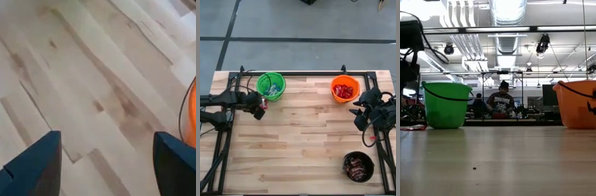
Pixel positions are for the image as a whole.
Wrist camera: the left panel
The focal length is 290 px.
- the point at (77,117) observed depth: 45.1 cm
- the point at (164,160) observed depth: 9.7 cm
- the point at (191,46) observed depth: 51.0 cm
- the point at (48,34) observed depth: 51.7 cm
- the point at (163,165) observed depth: 9.7 cm
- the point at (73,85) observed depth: 47.4 cm
